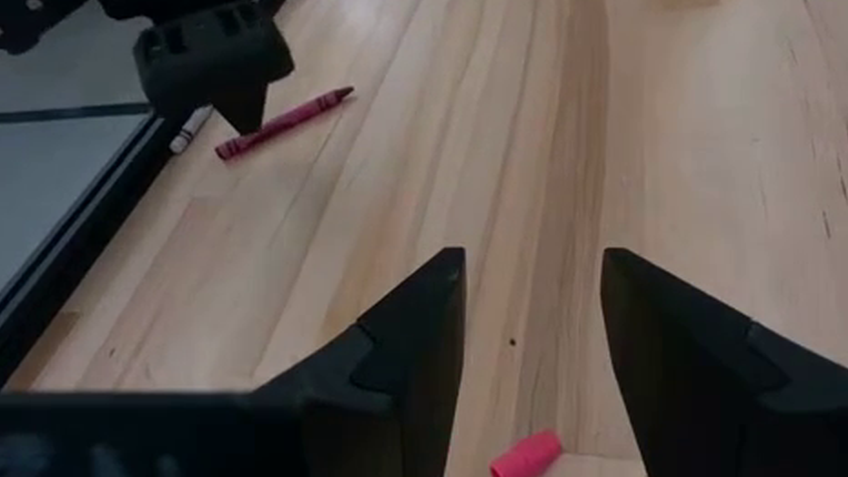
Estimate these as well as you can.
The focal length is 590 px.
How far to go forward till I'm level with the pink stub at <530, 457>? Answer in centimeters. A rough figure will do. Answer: 6cm
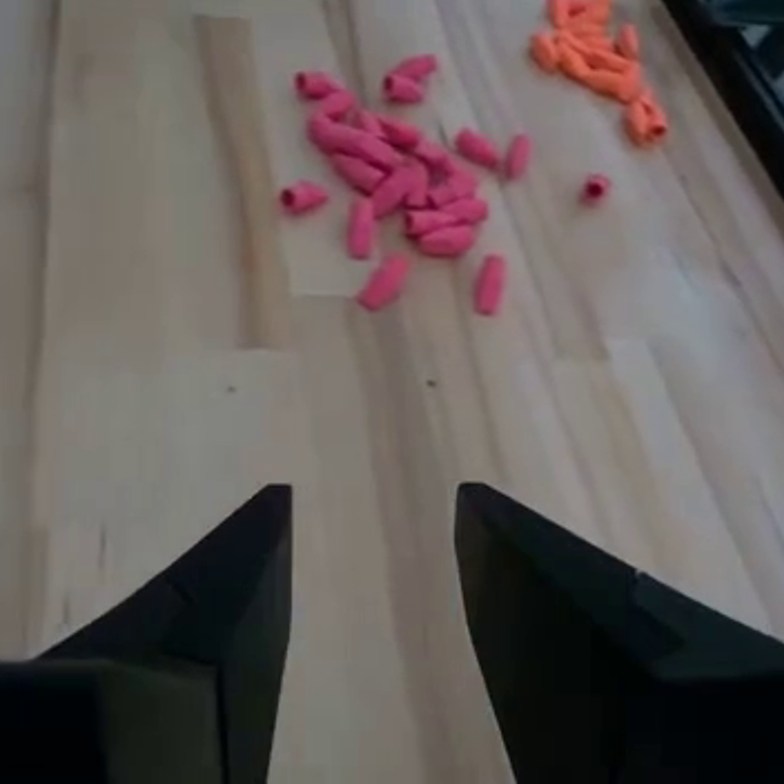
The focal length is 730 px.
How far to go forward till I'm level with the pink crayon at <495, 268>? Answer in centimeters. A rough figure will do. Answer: 21cm
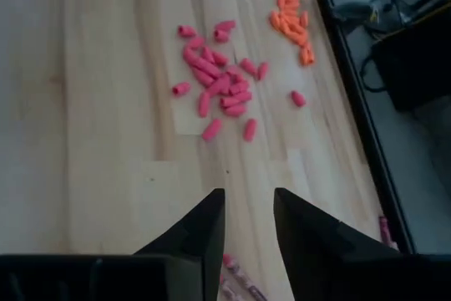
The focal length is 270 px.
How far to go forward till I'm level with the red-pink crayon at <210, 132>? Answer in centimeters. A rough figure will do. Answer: 18cm
